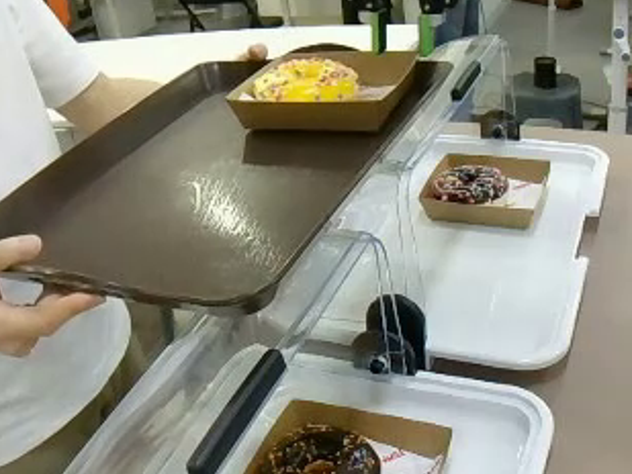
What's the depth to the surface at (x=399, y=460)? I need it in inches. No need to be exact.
22 in
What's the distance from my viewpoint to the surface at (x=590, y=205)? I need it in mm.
829 mm
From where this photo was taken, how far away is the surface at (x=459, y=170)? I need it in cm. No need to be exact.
91 cm
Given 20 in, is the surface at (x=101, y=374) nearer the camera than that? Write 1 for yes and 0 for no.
0
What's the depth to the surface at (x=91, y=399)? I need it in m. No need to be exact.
0.83 m
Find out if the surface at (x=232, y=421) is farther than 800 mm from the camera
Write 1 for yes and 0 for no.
0
